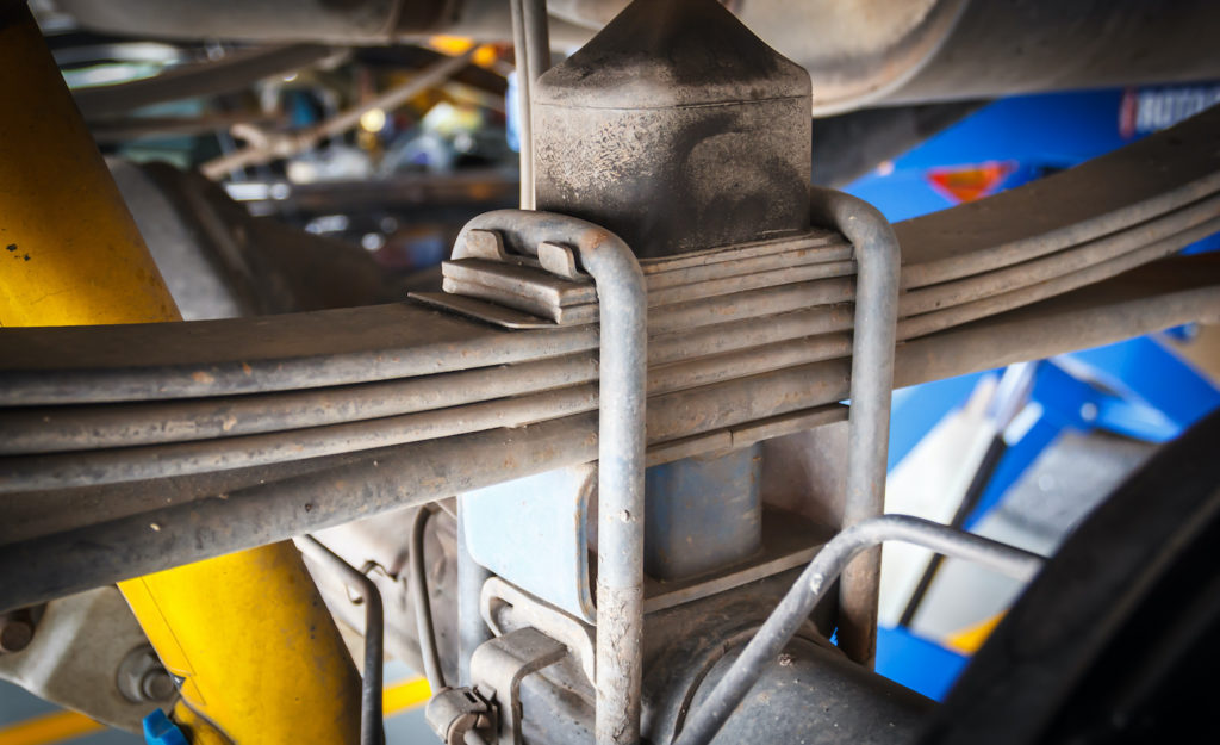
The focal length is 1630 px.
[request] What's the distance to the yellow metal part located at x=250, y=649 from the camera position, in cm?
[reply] 72.5 centimeters
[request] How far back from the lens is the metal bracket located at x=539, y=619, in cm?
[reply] 68.4 centimeters
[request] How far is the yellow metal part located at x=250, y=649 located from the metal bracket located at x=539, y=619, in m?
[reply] 0.137 meters
